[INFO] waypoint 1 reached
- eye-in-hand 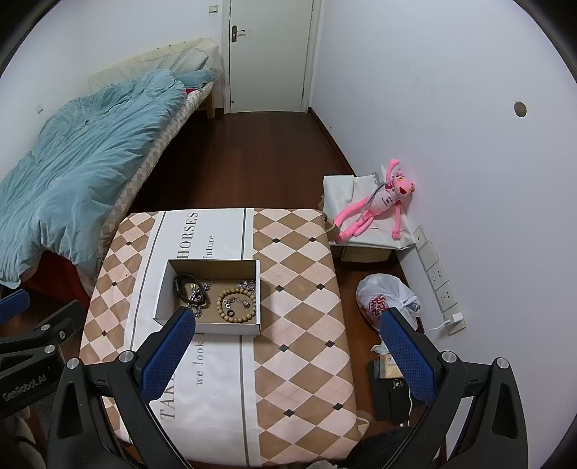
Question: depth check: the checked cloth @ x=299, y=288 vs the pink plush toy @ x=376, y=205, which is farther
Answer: pink plush toy

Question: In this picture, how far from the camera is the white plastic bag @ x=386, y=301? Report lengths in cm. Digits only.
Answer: 70.7

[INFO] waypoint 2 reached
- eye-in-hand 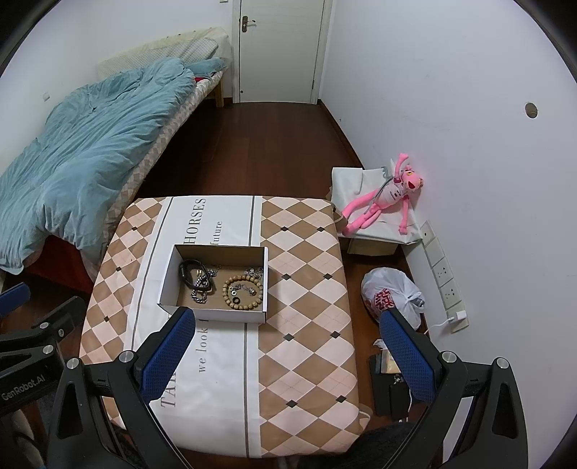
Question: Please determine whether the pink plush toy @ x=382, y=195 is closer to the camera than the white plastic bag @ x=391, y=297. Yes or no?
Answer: No.

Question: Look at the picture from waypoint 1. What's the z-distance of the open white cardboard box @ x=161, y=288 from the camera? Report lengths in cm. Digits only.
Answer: 34.3

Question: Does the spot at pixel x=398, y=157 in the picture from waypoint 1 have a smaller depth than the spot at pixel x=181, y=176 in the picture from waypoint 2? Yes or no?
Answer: Yes.

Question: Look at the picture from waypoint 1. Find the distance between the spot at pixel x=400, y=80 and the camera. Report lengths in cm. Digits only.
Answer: 69.0

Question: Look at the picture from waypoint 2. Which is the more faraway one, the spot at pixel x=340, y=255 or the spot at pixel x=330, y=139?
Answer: spot at pixel x=330, y=139

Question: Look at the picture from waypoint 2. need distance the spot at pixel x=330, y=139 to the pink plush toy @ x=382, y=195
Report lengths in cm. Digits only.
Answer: 104.6

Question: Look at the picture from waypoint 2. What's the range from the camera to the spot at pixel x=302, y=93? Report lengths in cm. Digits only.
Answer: 205.4

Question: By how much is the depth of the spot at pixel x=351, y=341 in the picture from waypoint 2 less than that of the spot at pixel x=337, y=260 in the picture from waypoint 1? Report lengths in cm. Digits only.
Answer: 65.4

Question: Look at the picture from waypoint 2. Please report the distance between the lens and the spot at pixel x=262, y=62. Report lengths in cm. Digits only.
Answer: 169.3

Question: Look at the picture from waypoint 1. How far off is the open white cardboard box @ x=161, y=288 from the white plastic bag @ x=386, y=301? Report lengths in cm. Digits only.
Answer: 68.6

